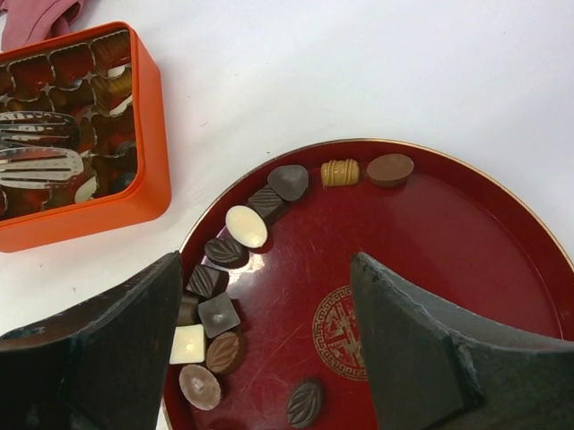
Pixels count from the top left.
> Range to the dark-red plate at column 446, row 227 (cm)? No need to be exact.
The dark-red plate at column 446, row 227 sits about 30 cm away.
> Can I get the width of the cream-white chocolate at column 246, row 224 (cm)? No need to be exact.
About 3 cm.
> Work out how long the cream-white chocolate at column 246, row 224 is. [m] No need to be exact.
0.04 m, roughly.
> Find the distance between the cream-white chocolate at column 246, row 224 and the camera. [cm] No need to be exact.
Approximately 31 cm.
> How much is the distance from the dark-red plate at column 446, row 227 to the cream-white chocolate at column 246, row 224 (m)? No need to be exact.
It's about 0.16 m.
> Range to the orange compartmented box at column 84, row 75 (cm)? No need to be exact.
It's roughly 38 cm from the lens.
